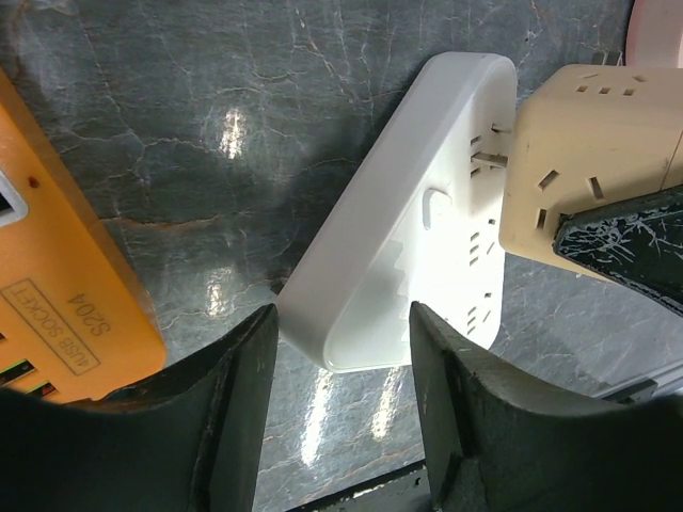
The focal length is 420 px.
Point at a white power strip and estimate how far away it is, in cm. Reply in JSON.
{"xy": [409, 235], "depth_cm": 14.7}
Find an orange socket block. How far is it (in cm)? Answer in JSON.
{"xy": [79, 338], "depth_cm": 11.5}
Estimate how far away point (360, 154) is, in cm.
17.5
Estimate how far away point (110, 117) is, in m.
0.124
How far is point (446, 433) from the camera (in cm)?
9.1
